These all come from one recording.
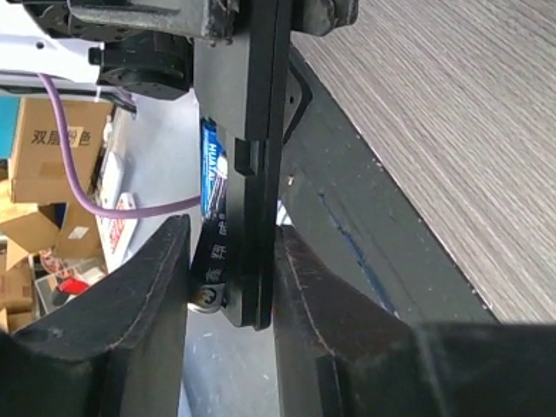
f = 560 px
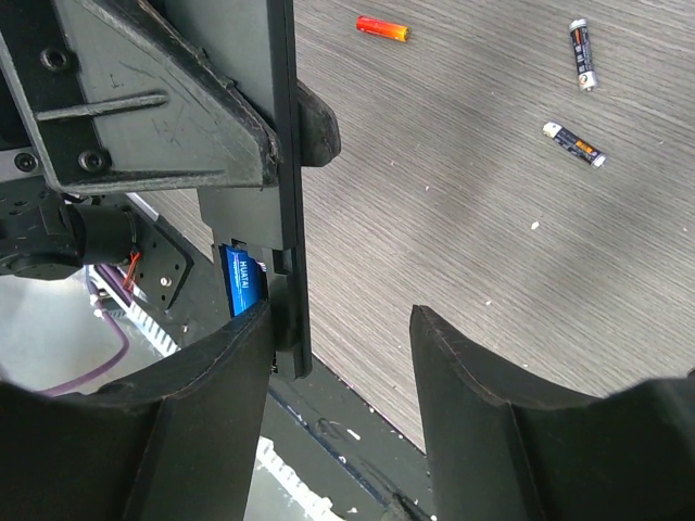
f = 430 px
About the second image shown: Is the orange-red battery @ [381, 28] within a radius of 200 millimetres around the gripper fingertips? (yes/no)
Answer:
no
